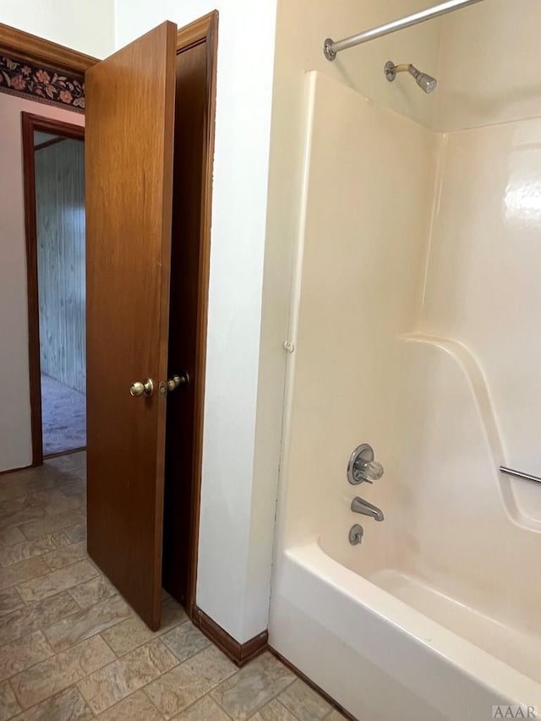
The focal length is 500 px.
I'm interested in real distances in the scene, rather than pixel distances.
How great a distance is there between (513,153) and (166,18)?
1.20m

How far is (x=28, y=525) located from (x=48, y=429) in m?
1.33

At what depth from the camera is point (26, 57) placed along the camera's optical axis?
1.55 m

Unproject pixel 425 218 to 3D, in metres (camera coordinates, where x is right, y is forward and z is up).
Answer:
(0.57, 1.83, 0.52)

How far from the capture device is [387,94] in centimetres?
159

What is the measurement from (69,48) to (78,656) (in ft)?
6.44

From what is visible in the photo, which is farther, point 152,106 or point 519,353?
point 519,353

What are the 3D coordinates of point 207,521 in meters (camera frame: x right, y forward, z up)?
(-0.21, 1.64, -0.53)

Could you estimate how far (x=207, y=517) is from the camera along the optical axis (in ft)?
5.38

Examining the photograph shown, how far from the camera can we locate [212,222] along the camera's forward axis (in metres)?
1.48

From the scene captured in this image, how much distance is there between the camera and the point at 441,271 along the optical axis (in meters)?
1.85

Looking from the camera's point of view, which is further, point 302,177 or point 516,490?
point 516,490

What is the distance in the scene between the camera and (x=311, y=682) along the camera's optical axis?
152 centimetres

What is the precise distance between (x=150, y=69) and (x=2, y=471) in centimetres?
228

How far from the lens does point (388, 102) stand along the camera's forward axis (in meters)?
1.60

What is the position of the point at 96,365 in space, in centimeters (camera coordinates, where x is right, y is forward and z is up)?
(-64, 184, -2)

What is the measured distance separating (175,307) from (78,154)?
9.53 ft

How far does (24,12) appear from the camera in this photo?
151 centimetres

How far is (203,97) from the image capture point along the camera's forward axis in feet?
4.84

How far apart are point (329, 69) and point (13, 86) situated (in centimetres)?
142
